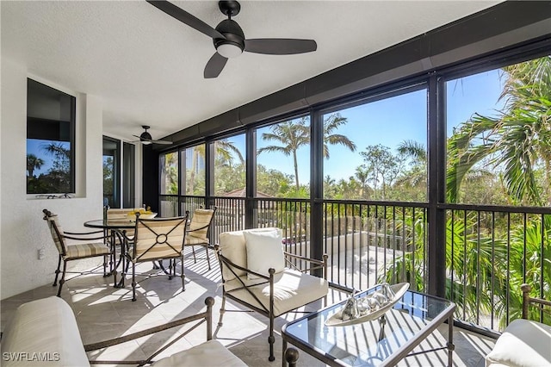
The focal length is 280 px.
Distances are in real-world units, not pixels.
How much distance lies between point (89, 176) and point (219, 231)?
8.15 feet

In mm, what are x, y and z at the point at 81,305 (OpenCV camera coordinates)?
(-1980, 1242, 2863)

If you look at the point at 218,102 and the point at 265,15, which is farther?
the point at 218,102

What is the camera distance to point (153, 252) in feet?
10.6

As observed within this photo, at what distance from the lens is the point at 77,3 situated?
212 centimetres

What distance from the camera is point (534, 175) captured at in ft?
7.26

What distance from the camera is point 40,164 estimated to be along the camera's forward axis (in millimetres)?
3662

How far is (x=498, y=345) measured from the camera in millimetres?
1429

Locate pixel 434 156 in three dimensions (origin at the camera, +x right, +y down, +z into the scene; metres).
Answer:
(1.49, -0.25, 2.63)

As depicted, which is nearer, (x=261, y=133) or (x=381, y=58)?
(x=381, y=58)

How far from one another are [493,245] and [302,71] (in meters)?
2.58

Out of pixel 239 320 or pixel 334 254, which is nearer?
pixel 239 320

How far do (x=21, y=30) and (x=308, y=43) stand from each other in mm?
2556

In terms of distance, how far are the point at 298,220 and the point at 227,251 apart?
5.90 ft

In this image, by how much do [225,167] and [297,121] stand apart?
2123 mm

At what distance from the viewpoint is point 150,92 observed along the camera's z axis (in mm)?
4066

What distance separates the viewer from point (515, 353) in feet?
4.33

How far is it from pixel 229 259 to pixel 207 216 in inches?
72.1

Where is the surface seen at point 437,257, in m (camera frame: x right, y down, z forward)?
(1.52, 0.69, 2.62)

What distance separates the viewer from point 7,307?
2.82 meters

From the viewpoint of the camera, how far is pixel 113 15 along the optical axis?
7.43 ft

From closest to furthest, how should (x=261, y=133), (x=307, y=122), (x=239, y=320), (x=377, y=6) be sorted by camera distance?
(x=377, y=6)
(x=239, y=320)
(x=307, y=122)
(x=261, y=133)

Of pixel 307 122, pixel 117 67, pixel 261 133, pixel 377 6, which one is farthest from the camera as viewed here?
pixel 261 133
